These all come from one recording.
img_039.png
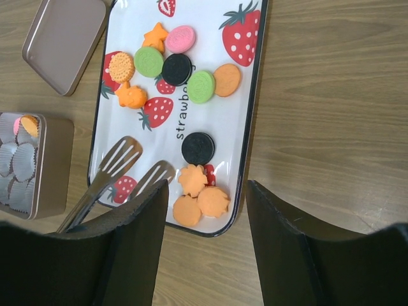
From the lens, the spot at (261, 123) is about 310 mm away.
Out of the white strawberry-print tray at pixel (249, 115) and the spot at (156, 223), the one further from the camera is the white strawberry-print tray at pixel (249, 115).
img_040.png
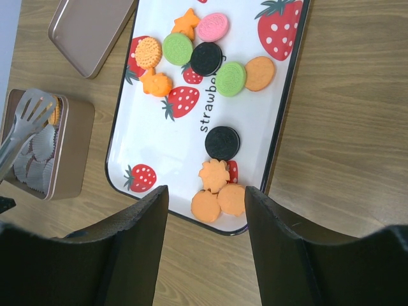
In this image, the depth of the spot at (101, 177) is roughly 440 mm.
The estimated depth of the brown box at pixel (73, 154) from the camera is 431 mm.
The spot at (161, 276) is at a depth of 373 mm.
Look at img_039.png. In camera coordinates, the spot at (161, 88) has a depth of 370 mm.
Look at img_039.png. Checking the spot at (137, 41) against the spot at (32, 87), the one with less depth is the spot at (137, 41).
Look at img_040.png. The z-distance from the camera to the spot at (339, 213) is 267 mm.
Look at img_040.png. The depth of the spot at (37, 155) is 480 mm.
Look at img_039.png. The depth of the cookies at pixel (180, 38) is 346 mm.
